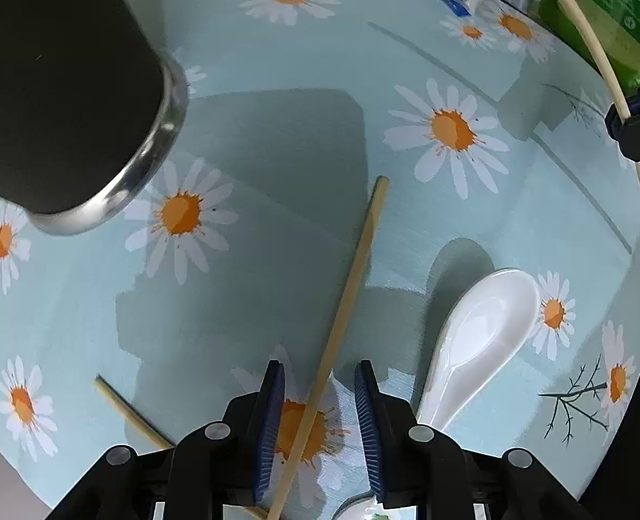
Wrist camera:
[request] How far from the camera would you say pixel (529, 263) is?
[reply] 13.5 cm
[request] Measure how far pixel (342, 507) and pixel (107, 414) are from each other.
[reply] 11.7 cm
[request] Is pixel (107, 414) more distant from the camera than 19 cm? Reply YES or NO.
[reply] NO
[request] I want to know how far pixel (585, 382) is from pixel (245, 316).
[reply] 17.9 cm
